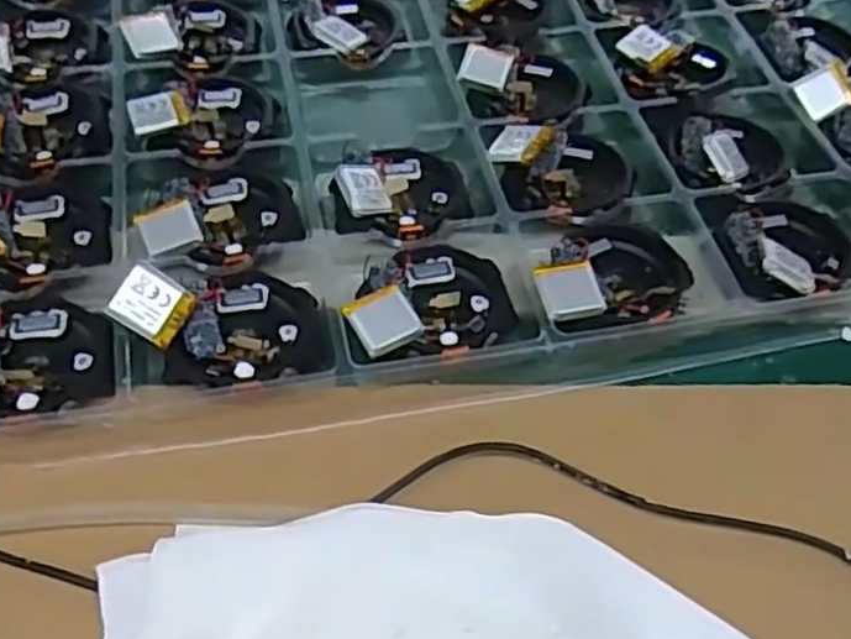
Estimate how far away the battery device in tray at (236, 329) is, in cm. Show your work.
Opposite edges: (162, 349), (327, 327)
Physical span ≈ 5.6 cm
Span in pixels = sqrt((327 - 162)^2 + (349 - 327)^2) = 166 px
Focal length ≈ 840 px
Distance from the camera = focal length * physical span / span in pixels = 840 * 5.6 / 166 = 28.3 cm
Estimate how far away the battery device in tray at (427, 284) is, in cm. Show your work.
Opposite edges: (343, 318), (508, 294)
Physical span ≈ 6.0 cm
Span in pixels = sqrt((508 - 343)^2 + (318 - 294)^2) = 167 px
Distance from the camera = focal length * physical span / span in pixels = 840 * 6.0 / 167 = 30.2 cm
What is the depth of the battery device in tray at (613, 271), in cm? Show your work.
Opposite edges: (535, 284), (688, 265)
Physical span ≈ 5.7 cm
Span in pixels = sqrt((688 - 535)^2 + (284 - 265)^2) = 154 px
Distance from the camera = focal length * physical span / span in pixels = 840 * 5.7 / 154 = 31.1 cm
